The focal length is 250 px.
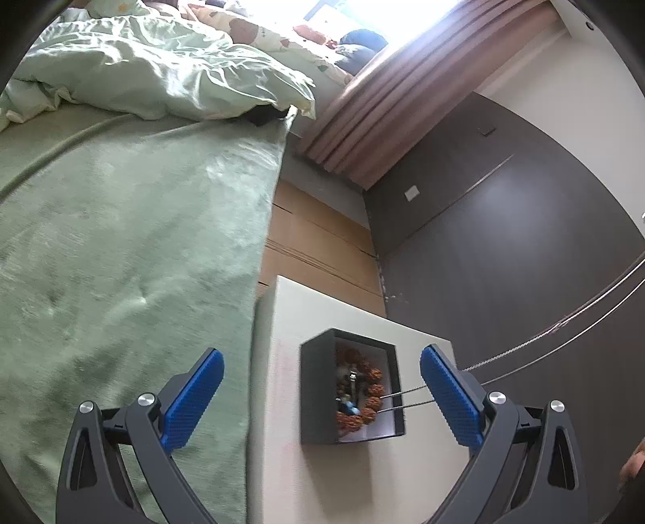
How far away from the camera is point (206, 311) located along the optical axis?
22.9 cm

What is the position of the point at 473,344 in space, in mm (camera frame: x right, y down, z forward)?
(549, 250, 753)

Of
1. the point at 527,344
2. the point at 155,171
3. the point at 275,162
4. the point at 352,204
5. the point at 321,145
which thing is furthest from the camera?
the point at 352,204

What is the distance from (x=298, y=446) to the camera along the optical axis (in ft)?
0.68

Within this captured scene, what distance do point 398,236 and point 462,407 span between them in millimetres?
1332

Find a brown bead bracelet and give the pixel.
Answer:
(369,397)

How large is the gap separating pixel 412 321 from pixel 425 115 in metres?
1.24

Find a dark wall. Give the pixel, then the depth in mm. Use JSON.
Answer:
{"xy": [504, 250], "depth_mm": 759}

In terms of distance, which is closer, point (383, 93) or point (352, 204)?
point (383, 93)

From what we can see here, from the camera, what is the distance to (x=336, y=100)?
3.865ft

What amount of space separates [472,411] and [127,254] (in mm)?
291

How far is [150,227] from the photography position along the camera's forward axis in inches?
8.94

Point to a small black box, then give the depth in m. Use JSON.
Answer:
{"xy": [319, 387], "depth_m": 0.222}

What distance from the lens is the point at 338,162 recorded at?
1491 millimetres

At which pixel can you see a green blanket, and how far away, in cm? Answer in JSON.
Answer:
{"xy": [121, 262], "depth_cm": 18.7}

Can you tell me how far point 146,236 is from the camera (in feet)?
0.72

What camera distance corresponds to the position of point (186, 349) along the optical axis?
0.644 feet

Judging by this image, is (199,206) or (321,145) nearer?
(199,206)

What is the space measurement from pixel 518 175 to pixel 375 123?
0.89 metres

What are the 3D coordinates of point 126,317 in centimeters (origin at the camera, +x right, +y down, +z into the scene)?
(-17.6, 3.7, 16.9)

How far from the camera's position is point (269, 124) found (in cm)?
55.2
